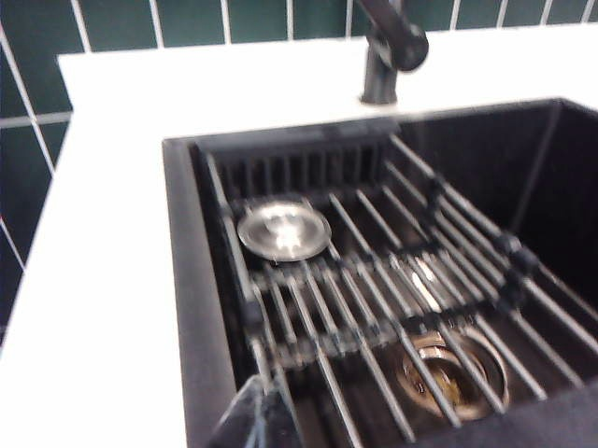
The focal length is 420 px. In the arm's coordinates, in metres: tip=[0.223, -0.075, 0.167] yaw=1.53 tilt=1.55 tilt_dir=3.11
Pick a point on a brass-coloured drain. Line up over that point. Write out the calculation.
Brass-coloured drain: at (448, 374)
Spot straight below the gripper: below the picture
Gap right in the picture ≈ 0.151 m
Gap up in the picture ≈ 0.259 m
Picture right, in the arm's axes = (cos(yaw), sin(yaw)) = (cos(1.53), sin(1.53)) = (0.041, 0.999)
Picture up, in the arm's axes = (-sin(yaw), cos(yaw)) = (-0.999, 0.041)
Move = gap right × picture right + gap up × picture up = 0.151 × (0.041, 0.999) + 0.259 × (-0.999, 0.041) = (-0.253, 0.161) m
Goal = tip + move = (0.223, -0.075) + (-0.253, 0.161) = (-0.030, 0.086) m
Length of the move = √((-0.253)² + 0.161²) = 0.300 m
Already lined up (within 0.02 m)? 0.300 ≥ 0.02, so no
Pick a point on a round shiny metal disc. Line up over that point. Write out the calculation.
Round shiny metal disc: at (283, 231)
Spot straight below the gripper: below the picture
Gap right in the picture ≈ -0.019 m
Gap up in the picture ≈ 0.267 m
Picture right, in the arm's axes = (cos(yaw), sin(yaw)) = (cos(1.53), sin(1.53)) = (0.041, 0.999)
Picture up, in the arm's axes = (-sin(yaw), cos(yaw)) = (-0.999, 0.041)
Move = gap right × picture right + gap up × picture up = -0.019 × (0.041, 0.999) + 0.267 × (-0.999, 0.041) = (-0.268, -0.008) m
Goal = tip + move = (0.223, -0.075) + (-0.268, -0.008) = (-0.045, -0.083) m
Length of the move = √((-0.268)² + (-0.008)²) = 0.268 m
Already lined up (within 0.02 m)? 0.268 ≥ 0.02, so no
